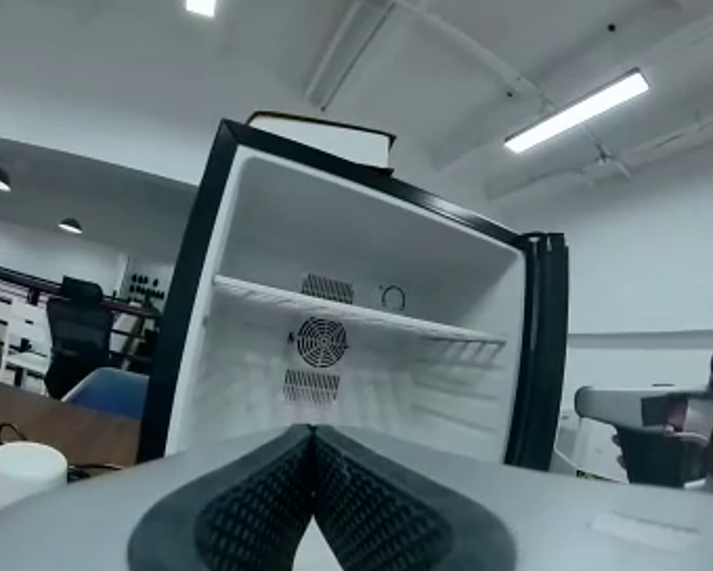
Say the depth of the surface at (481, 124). 2.935 m
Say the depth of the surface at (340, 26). 1.996 m
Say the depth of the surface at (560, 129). 2.076 m
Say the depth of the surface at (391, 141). 0.324 m
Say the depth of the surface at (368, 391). 0.501 m
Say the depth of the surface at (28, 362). 1.576 m
